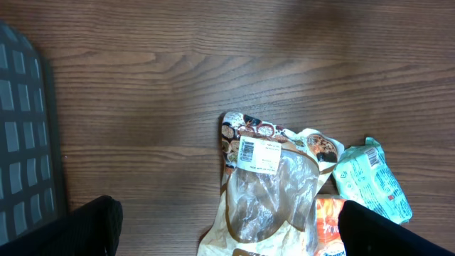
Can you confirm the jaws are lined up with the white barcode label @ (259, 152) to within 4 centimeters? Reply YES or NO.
NO

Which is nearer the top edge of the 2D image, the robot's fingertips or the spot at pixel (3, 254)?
the robot's fingertips

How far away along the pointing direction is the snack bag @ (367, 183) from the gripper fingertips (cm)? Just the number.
17.7

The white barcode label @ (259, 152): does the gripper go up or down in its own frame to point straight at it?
down

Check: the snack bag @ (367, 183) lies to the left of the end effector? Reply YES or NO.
NO

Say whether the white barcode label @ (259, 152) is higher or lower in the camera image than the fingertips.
higher

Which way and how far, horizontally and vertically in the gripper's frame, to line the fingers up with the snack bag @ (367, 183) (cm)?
right 18.9 and down 13.3

